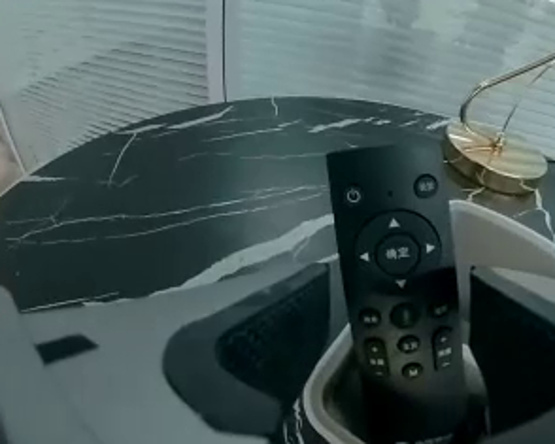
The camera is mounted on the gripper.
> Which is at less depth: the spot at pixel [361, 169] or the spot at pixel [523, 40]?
The spot at pixel [361, 169] is the nearer one.
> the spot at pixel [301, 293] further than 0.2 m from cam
no
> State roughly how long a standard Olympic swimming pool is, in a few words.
50 metres
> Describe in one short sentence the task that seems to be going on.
The gripper seems to be picking up or moving a remote control at a dark marble-patterned table.
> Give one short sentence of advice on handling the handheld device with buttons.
Hold it by its sides with a gentle grip so that no buttons get pressed.
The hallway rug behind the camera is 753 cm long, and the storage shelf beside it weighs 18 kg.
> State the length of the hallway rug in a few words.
753 cm
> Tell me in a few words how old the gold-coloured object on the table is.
Can't tell its age from the photo.
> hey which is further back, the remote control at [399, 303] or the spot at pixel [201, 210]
The spot at pixel [201, 210] is more distant.
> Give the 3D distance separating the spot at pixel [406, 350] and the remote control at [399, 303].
About 0.022 m, straight-line.
